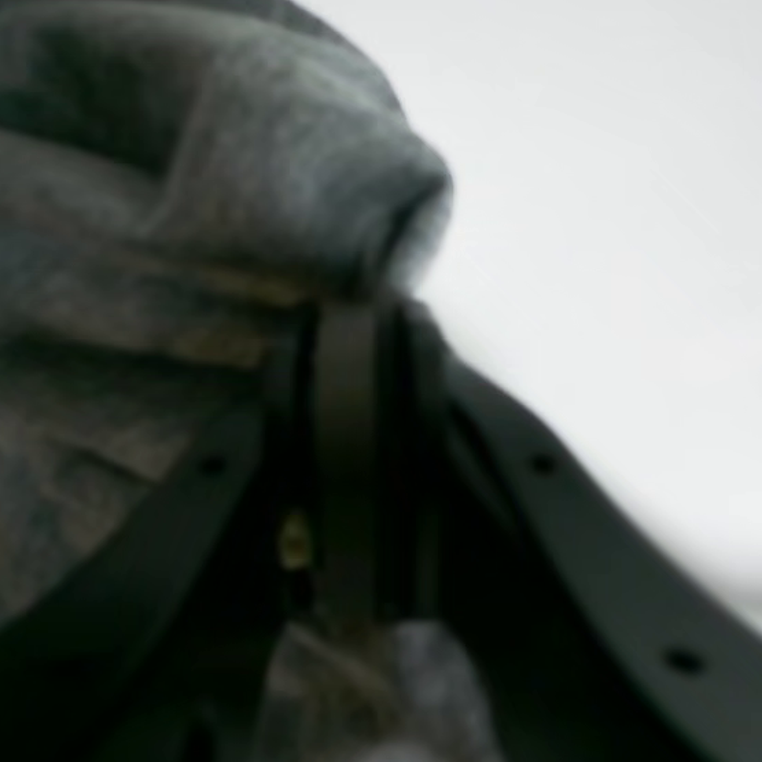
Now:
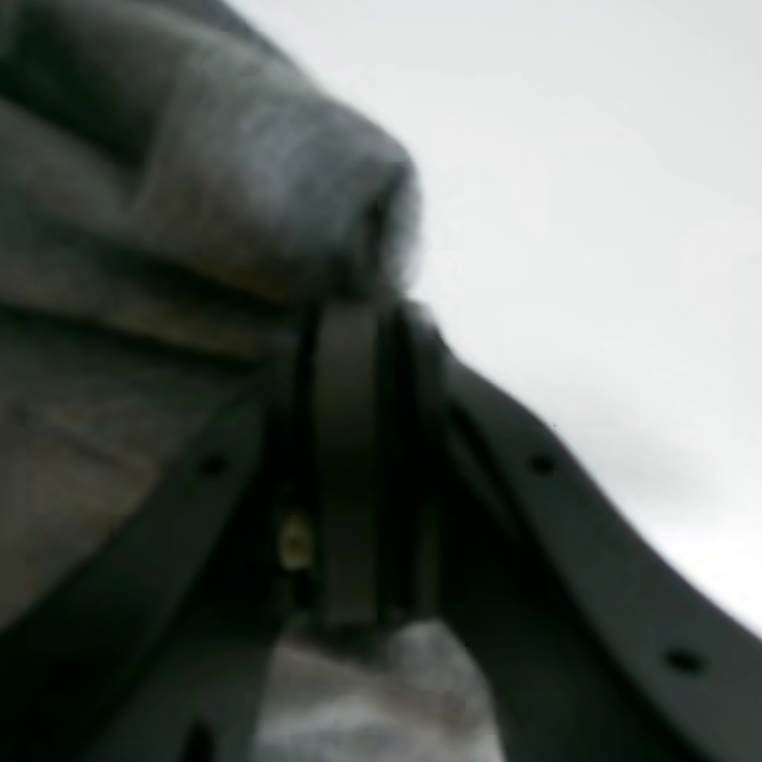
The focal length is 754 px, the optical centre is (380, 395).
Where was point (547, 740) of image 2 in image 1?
on the gripper
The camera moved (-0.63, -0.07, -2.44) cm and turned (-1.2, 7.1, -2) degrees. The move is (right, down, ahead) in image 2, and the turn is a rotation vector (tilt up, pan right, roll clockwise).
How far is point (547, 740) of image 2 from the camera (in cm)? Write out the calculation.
Same point in image 1: it moves with the camera, so can't triangulate
Estimated depth ≈ 7.4 cm
